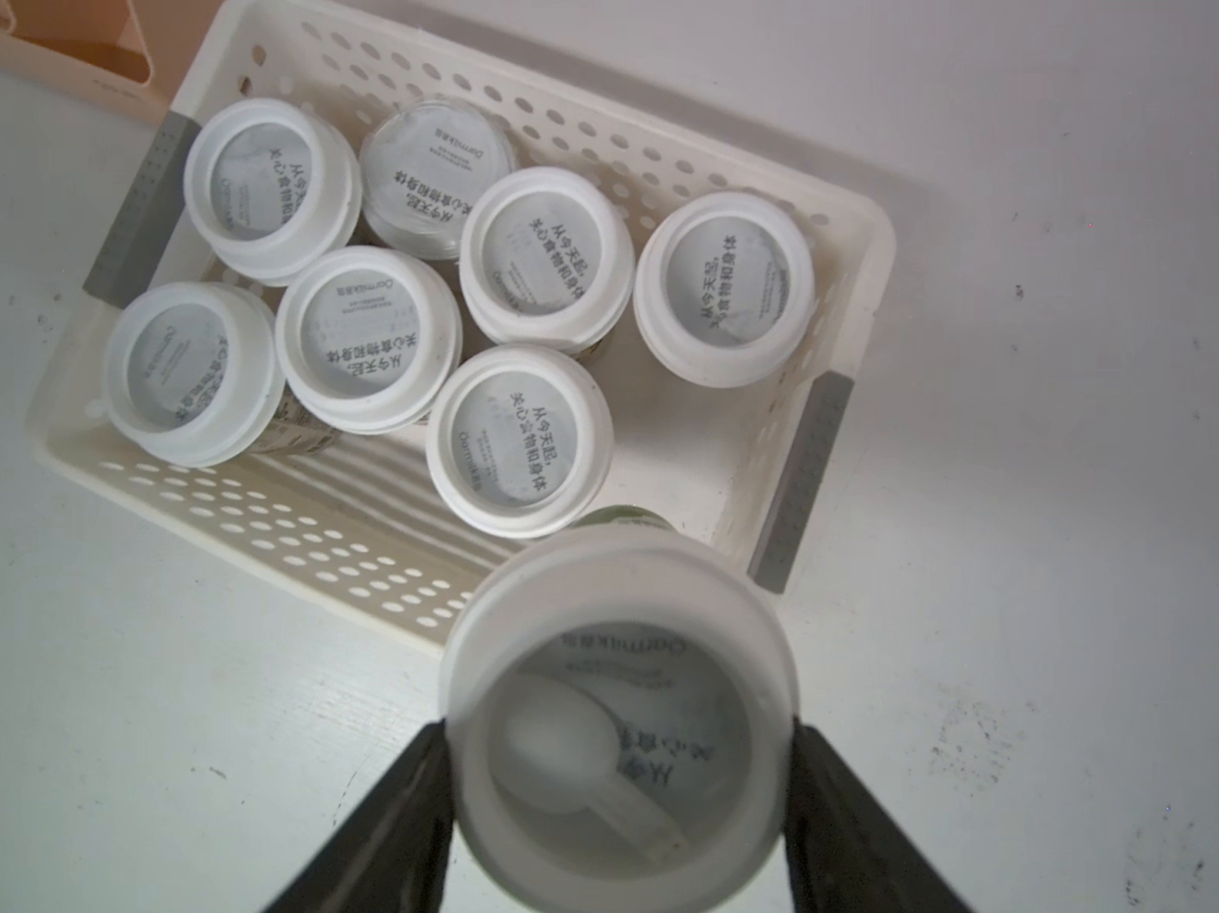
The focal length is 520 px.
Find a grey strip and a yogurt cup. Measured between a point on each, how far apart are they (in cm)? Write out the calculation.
Grey strip: pixel (120, 277), depth ~ 21.1 cm
Yogurt cup: pixel (724, 273), depth ~ 21.2 cm
Gap in the image plane ~ 24.7 cm
Depth gap = 21.2 - 21.1 = 0.1 cm
Straight-line distance = sqrt(gap in the image plane**2 + depth gap**2) = sqrt(24.7**2 + 0.1**2) = 24.7 cm
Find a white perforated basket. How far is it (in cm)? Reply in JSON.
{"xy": [340, 523], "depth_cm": 27.2}
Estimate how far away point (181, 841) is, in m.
0.267
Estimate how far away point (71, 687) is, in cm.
27.7
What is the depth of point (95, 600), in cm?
28.1
